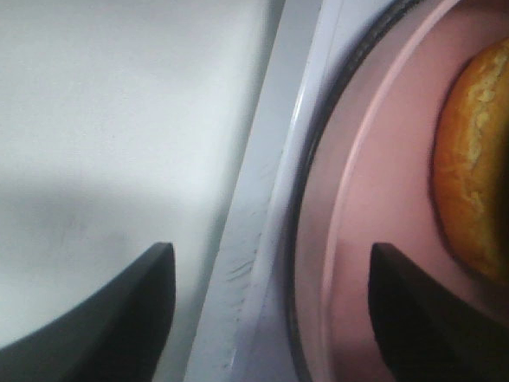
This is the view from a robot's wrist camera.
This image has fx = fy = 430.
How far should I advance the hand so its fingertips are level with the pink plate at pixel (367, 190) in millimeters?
54 mm
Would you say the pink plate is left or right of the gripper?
right
